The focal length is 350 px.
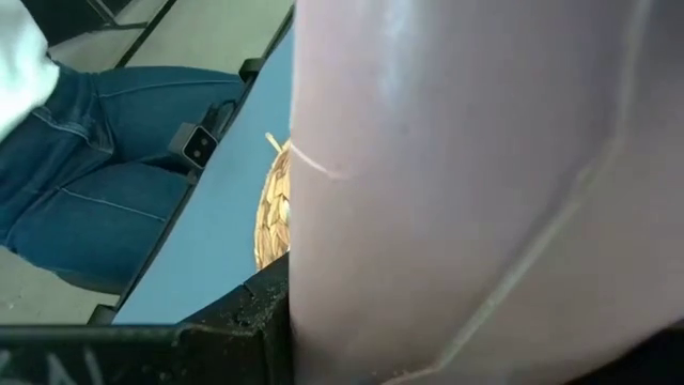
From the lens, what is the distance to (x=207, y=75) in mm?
680

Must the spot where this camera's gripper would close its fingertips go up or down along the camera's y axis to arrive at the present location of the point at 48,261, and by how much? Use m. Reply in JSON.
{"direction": "down", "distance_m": 0.091}

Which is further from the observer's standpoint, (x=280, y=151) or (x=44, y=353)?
(x=280, y=151)

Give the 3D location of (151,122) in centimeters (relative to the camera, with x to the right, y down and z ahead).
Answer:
(-34.7, -12.9, 61.5)

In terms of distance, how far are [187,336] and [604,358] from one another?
54mm

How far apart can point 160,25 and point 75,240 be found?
1844 millimetres

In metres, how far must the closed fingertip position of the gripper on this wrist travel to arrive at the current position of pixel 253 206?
0.311

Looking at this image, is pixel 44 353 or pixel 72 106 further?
pixel 72 106

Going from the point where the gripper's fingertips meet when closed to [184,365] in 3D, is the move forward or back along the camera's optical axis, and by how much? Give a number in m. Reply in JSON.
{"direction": "back", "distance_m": 0.073}

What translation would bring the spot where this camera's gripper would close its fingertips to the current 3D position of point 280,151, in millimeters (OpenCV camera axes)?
(-87, -70, 309)

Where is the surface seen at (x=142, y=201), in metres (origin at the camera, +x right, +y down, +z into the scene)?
(-0.328, 0.012, 0.556)

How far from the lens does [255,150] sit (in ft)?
1.418

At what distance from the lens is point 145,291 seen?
379 millimetres

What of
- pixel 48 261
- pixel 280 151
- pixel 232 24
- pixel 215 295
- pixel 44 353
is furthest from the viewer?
pixel 232 24

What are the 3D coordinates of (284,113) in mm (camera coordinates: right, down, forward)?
(-77, -105, 450)

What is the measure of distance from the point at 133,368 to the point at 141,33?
2386 millimetres

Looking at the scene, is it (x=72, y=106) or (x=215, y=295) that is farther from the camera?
(x=72, y=106)

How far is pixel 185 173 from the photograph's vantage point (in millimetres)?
657

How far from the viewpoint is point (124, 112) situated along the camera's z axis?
0.603 metres

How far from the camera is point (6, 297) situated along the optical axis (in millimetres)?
1385

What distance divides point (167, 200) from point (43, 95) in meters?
0.246

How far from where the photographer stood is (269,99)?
0.465 meters

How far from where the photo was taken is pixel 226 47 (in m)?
1.721

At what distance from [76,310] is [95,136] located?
107.2cm

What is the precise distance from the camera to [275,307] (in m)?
0.065

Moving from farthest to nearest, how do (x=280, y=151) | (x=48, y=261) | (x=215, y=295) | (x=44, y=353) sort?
(x=48, y=261) → (x=280, y=151) → (x=215, y=295) → (x=44, y=353)

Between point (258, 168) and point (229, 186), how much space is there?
4.1 cm
